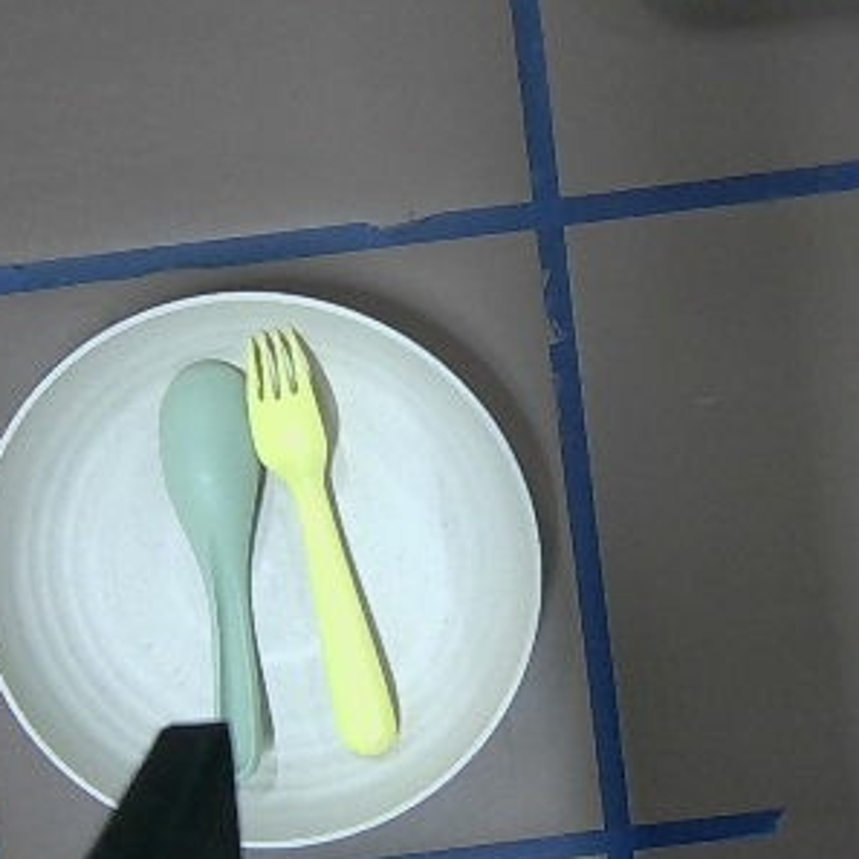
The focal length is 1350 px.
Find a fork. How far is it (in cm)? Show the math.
Pixel: (281, 403)
Edges: (266, 335), (367, 754)
Span in the image = √((367 − 266)² + (754 − 335)²) = 431 px
Real span ≈ 15.4 cm
Depth = focal length × real span / span in the image = 1350 × 15.4 / 431 = 48.2 cm
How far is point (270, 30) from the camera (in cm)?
46.6
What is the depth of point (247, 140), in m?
0.472
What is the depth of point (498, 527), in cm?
49.4
